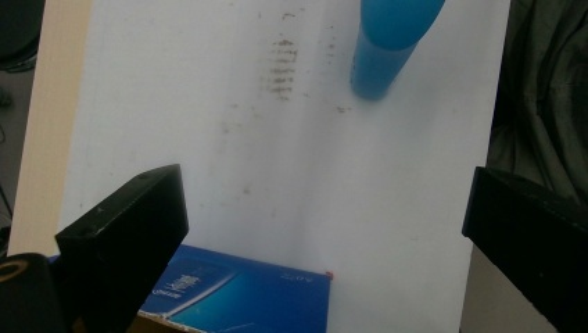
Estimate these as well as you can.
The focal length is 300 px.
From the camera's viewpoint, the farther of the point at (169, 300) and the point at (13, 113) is the point at (13, 113).
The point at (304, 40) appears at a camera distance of 35 cm.
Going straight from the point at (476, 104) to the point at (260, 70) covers 25 cm.
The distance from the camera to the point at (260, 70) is 36 cm.
